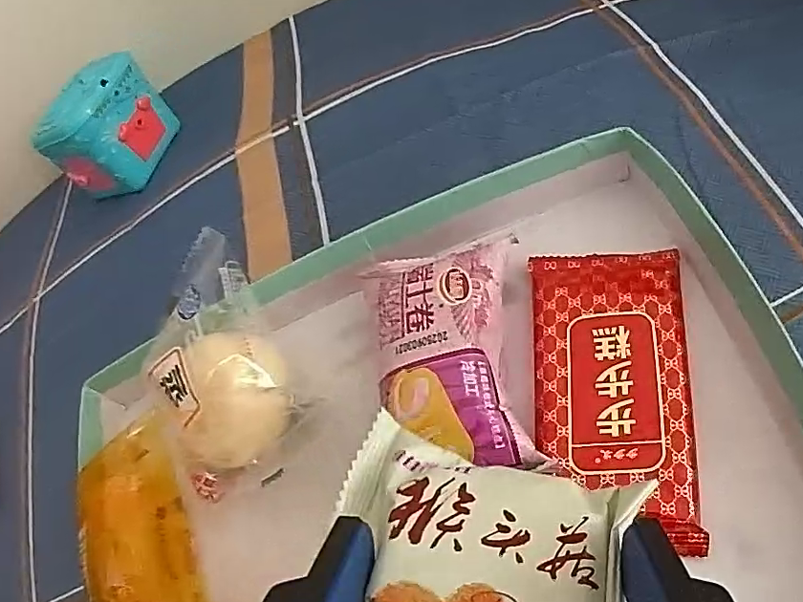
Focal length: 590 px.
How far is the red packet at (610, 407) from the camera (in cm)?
20.4
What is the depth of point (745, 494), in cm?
18.5
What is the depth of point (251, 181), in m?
0.31
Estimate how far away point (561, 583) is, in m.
0.11
